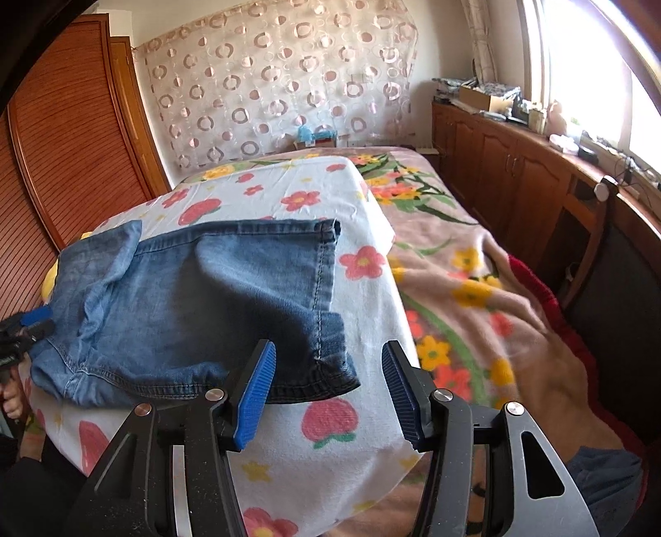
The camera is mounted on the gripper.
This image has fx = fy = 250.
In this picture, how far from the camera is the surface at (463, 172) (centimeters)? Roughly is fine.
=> about 143 cm
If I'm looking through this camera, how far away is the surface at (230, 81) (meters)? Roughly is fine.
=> about 1.49 m
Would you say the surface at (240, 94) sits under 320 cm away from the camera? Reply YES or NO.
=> YES
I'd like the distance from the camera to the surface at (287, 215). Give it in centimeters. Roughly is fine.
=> about 29 cm
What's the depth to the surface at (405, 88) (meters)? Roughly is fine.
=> about 1.51 m
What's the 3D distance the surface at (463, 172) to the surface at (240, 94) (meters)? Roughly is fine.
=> about 1.73 m
